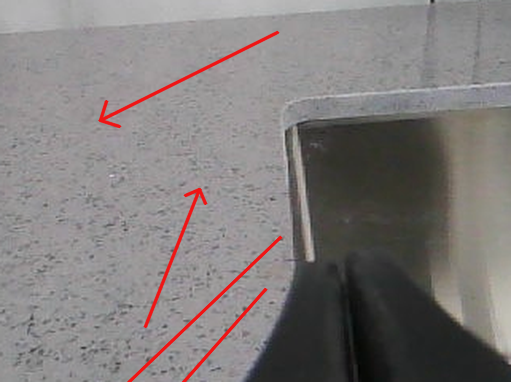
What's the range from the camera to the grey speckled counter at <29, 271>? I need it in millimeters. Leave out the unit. 316
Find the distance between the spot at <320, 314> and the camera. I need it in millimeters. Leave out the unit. 94
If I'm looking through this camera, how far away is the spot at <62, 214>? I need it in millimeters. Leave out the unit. 353
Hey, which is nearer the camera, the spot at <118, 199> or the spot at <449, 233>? spot at <118, 199>
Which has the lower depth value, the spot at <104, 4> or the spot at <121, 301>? spot at <121, 301>
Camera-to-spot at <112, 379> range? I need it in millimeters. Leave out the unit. 258
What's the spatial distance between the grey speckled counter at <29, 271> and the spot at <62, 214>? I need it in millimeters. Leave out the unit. 43
